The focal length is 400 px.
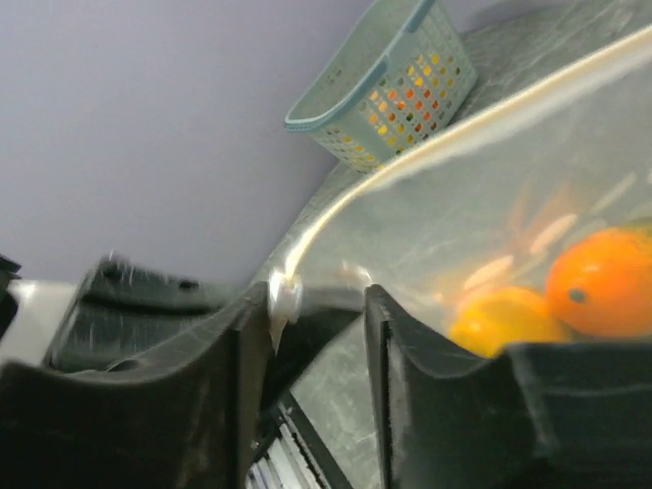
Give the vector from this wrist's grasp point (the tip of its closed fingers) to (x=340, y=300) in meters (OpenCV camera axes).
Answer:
(0.006, 0.009, 0.026)

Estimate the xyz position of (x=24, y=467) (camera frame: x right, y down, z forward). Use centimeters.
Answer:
(-2.8, 2.1, 3.7)

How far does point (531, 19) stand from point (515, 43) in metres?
0.050

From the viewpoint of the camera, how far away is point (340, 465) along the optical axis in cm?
42.5

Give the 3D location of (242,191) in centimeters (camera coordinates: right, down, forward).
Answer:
(-18.3, -10.2, 80.9)

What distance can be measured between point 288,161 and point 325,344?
69.3 centimetres

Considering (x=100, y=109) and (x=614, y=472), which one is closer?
(x=614, y=472)

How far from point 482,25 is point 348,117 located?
15.92 inches

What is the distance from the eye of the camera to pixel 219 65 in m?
0.735

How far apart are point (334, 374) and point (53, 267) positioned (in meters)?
0.535

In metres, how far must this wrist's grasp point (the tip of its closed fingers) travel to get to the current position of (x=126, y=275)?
0.095

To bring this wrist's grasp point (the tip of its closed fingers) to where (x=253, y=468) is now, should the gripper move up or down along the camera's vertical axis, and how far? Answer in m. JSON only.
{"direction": "down", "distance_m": 0.275}

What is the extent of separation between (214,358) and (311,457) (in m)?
0.440

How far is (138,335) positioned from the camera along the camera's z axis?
0.163 meters

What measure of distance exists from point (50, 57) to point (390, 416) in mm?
769

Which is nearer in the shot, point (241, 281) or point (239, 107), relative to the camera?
point (239, 107)

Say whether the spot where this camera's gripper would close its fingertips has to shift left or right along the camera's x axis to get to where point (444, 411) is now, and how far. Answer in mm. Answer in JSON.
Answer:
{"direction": "right", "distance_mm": 17}

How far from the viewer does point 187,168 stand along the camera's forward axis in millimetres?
752

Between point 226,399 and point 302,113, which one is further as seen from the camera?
point 302,113

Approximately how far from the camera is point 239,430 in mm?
102

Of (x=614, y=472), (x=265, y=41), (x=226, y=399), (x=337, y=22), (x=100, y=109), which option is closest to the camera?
(x=614, y=472)

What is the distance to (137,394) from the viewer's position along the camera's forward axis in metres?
0.049

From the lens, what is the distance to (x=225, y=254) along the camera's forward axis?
0.824 m

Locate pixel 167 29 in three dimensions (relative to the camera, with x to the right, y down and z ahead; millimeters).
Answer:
(-286, -366, 683)

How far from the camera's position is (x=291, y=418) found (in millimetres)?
519

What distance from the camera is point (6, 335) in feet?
0.529

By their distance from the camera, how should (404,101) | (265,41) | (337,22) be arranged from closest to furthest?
(404,101), (265,41), (337,22)
